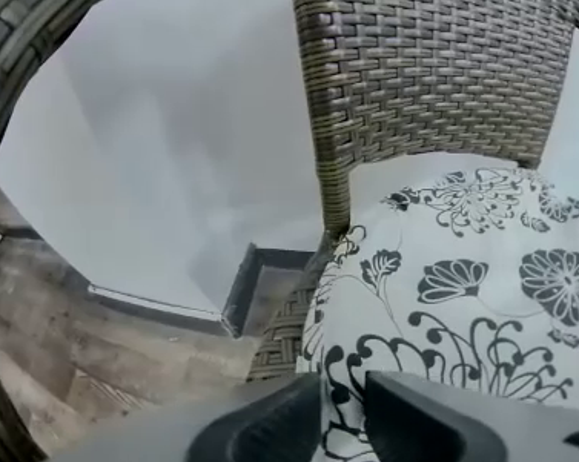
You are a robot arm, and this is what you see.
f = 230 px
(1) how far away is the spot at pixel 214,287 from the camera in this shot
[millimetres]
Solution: The spot at pixel 214,287 sits 473 millimetres from the camera.
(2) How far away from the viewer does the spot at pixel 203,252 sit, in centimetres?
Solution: The spot at pixel 203,252 has a depth from the camera of 46.4 centimetres.
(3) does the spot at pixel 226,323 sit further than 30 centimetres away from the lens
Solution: yes
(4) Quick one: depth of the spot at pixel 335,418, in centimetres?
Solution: From the viewpoint of this photo, the spot at pixel 335,418 is 9.2 centimetres away.
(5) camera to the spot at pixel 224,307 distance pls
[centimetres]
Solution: From where the picture was taken, the spot at pixel 224,307 is about 46.9 centimetres away.
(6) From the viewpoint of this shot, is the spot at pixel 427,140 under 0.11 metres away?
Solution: no
